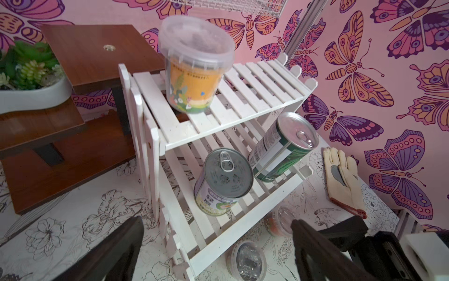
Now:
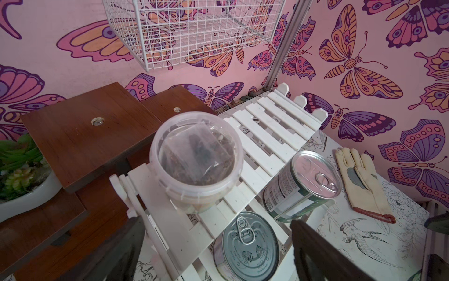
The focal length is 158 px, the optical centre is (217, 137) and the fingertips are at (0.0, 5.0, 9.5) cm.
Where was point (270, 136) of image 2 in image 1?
[264, 88]
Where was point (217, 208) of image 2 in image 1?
[206, 116]
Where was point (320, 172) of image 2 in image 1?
[302, 130]
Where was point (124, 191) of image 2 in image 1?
[129, 82]
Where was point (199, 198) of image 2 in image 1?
[193, 66]
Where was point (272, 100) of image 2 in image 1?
[271, 66]
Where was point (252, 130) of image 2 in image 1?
[248, 80]
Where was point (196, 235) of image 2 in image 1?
[184, 128]
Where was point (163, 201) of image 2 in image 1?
[159, 97]
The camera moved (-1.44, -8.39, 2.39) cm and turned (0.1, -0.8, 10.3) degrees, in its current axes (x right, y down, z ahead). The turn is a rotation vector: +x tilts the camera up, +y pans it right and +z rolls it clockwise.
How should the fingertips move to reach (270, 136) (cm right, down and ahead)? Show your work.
Match in image 1: (264, 88)
Lens distortion: small
Without the rotation = (264, 88) rotated by (-0.1, 0.8, -10.3) degrees = (257, 80)
Disparity in y = 80 − 136 = -56 px
Pixels from centre = 80 − 137 = -57 px
Depth = (focal length × move down − pixels from centre × move ahead) ÷ disparity = (158 × (-8.39) − (-57) × 2.39) ÷ (-56) = (-1325.62 − (-136.23)) ÷ (-56) = -1189.39 ÷ (-56) = 21.2 cm
Right of the camera = (x − centre x) × depth ÷ focal length = (270 − 217) × 21.2 ÷ 158 = 7.1 cm
Down from the camera = (y − centre y) × depth ÷ focal length = (136 − 137) × 21.2 ÷ 158 = -0.1 cm
From the fingertips = (right, down, depth) − fingertips = (7.1, -0.1, 21.2) − (0.0, 5.0, 9.5) = (7.1, -5.1, 11.7) cm
Between the fingers? no
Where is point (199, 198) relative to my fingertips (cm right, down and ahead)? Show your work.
Match in image 1: (193, 66)
Lens distortion: small
Without the rotation = (193, 66) rotated by (-0.1, 0.8, -10.3) degrees = (183, 72)
Disparity in y = 72 − 198 = -126 px
Pixels from centre = 72 − 137 = -65 px
Depth = (focal length × move down − pixels from centre × move ahead) ÷ disparity = (158 × (-8.39) − (-65) × 2.39) ÷ (-126) = (-1325.62 − (-155.35)) ÷ (-126) = -1170.27 ÷ (-126) = 9.3 cm
Right of the camera ≈ -1.1 cm
Down from the camera ≈ 3.4 cm
From the fingertips = (right, down, depth) − fingertips = (-1.1, 3.4, 9.3) − (0.0, 5.0, 9.5) = (-1.1, -1.6, -0.2) cm
Between the fingers? maybe
